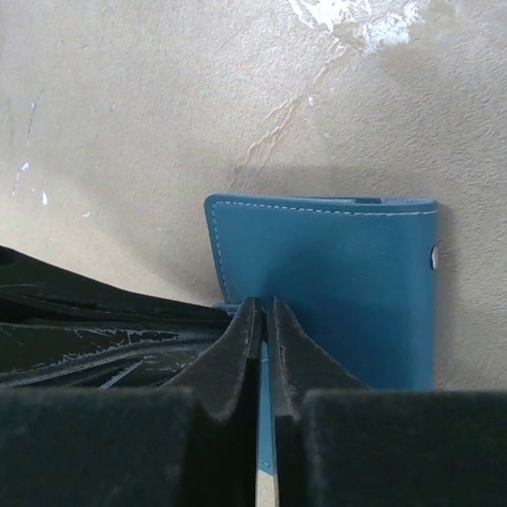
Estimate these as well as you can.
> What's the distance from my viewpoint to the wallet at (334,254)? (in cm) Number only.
13.6
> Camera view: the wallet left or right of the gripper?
right
